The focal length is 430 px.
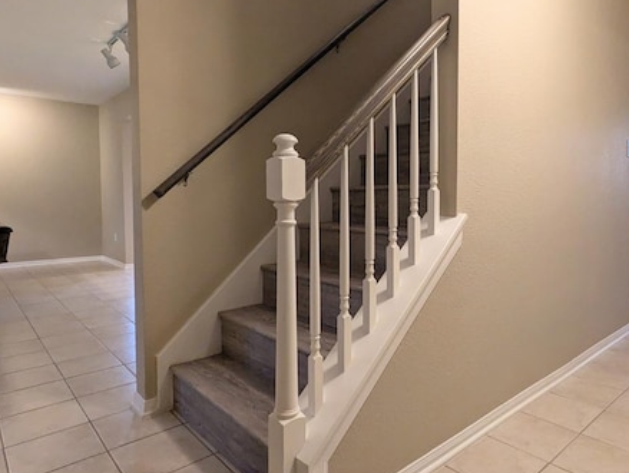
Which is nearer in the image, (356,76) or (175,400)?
(175,400)

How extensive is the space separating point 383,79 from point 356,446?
1196 mm

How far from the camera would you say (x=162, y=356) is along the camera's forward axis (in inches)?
83.4

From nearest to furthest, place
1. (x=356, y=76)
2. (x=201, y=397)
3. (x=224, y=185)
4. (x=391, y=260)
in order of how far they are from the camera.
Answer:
(x=391, y=260) → (x=201, y=397) → (x=224, y=185) → (x=356, y=76)

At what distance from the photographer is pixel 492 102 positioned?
1.74 m

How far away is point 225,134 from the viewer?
218cm

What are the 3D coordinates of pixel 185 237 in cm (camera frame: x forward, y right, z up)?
(219, -63, 0)

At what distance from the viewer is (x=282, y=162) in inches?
45.4

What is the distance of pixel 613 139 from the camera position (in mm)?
2653

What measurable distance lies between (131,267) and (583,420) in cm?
592

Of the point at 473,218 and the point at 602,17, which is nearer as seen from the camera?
the point at 473,218

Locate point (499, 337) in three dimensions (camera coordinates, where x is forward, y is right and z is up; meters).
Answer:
(1.89, 0.84, -0.45)

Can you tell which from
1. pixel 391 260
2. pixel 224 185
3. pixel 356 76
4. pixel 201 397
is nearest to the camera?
pixel 391 260

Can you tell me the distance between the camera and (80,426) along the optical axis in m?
2.05

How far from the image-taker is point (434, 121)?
161cm

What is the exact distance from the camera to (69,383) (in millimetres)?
2524

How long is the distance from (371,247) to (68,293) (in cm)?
446

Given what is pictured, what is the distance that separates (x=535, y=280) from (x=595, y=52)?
1.49 meters

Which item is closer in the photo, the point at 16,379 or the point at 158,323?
the point at 158,323

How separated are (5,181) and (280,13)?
575 cm

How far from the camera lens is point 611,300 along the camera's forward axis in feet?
9.00

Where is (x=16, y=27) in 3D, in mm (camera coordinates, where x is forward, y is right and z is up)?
(3963, -2618, 1852)

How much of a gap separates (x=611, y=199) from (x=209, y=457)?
2741 millimetres
